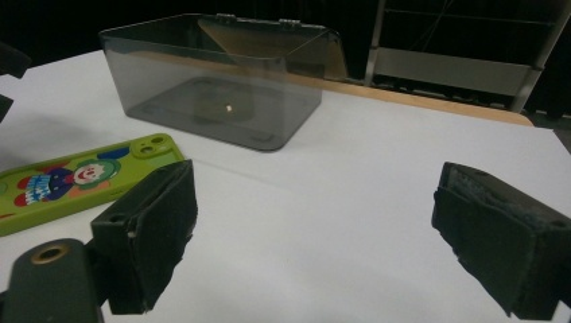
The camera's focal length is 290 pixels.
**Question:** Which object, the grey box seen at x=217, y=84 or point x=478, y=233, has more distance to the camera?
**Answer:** The grey box seen at x=217, y=84 is further away.

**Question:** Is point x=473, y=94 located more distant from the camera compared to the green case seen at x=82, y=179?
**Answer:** yep

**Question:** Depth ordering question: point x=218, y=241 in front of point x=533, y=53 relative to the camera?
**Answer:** yep

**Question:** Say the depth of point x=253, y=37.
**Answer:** Roughly 42.6 centimetres from the viewpoint.

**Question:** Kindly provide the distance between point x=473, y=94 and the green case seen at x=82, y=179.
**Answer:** Around 201.1 centimetres, point to point.

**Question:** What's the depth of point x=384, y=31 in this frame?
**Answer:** Point x=384, y=31 sits about 162.7 centimetres away.

